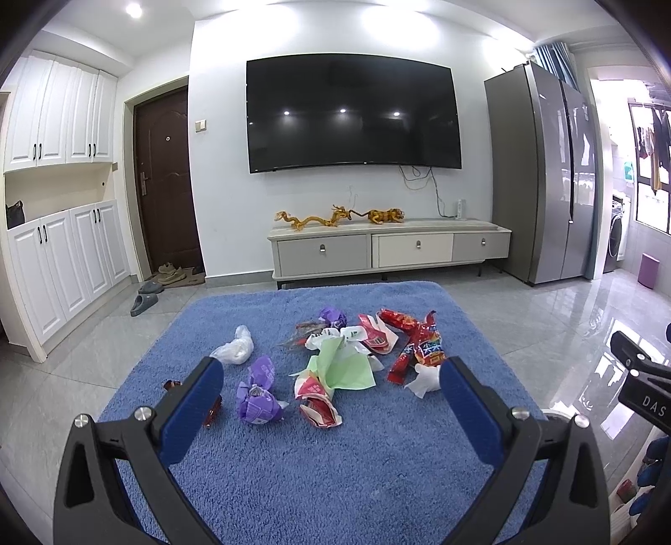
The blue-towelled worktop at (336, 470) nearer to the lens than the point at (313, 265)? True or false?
True

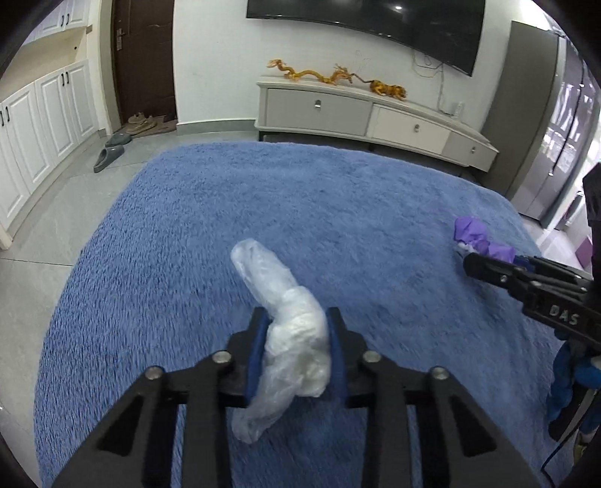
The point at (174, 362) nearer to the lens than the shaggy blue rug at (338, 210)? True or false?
True

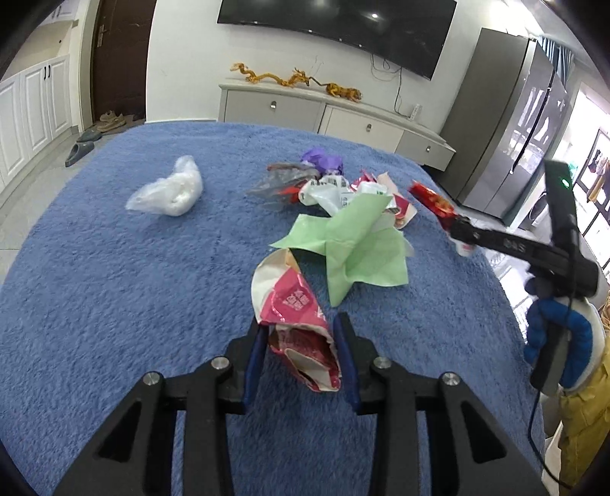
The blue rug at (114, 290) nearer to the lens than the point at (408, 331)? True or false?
True

